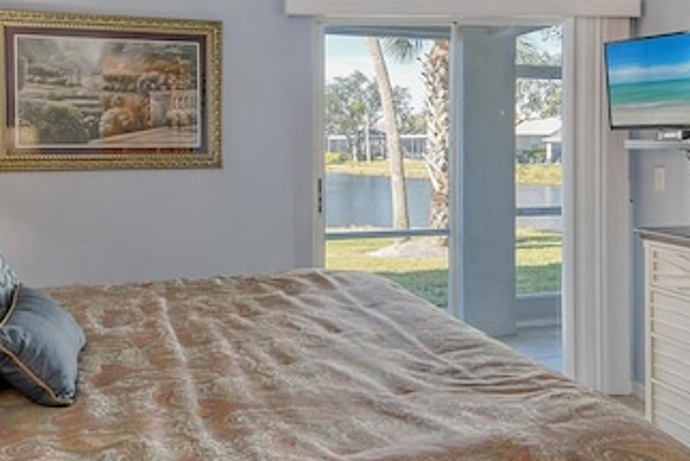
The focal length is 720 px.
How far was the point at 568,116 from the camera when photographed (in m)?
3.99

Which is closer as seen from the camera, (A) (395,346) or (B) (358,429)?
(B) (358,429)

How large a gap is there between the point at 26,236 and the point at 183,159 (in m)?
0.86

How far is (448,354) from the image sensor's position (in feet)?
6.31

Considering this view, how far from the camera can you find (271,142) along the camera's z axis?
3929mm

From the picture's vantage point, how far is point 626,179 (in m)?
4.02

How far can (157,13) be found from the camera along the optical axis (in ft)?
12.2

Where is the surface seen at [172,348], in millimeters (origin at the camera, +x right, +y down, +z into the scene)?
(-474, 318, 2036)

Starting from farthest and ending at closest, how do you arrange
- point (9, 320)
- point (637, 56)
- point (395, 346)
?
point (637, 56), point (395, 346), point (9, 320)

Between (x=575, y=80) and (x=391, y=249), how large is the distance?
4.65ft

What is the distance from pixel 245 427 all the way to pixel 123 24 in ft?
9.07

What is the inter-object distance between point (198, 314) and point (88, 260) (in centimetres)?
160

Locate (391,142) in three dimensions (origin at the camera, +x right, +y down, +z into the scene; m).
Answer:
(0.27, -0.51, 4.09)

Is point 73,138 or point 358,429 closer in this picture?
point 358,429

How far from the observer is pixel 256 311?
2.44 metres

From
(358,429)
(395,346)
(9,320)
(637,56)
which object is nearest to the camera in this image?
(358,429)

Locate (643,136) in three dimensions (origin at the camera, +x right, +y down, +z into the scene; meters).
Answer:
(1.62, -0.52, 3.81)

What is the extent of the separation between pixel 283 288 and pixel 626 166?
2.29 metres

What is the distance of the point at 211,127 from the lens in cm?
382

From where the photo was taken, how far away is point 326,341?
6.80ft

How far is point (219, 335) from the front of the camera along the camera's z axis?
2.16 meters

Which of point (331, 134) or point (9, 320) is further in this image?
point (331, 134)

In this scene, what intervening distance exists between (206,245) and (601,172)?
2.22 metres
